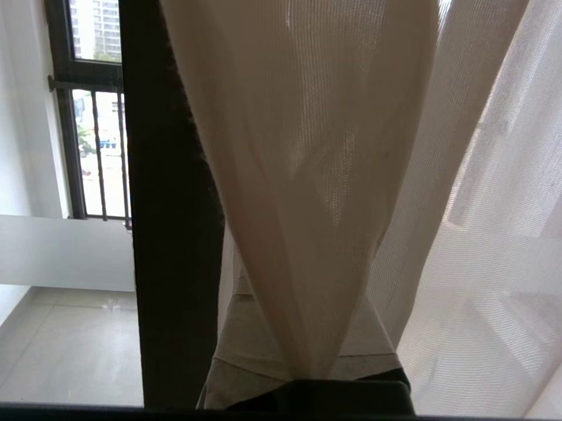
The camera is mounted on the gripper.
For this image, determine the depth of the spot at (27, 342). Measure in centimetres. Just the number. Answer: 164
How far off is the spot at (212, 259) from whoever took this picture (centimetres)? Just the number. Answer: 34
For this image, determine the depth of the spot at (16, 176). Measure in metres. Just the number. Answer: 1.66
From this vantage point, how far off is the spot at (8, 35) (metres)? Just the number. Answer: 1.53
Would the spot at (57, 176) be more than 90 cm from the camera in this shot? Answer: Yes.
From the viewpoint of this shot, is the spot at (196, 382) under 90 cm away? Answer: Yes.
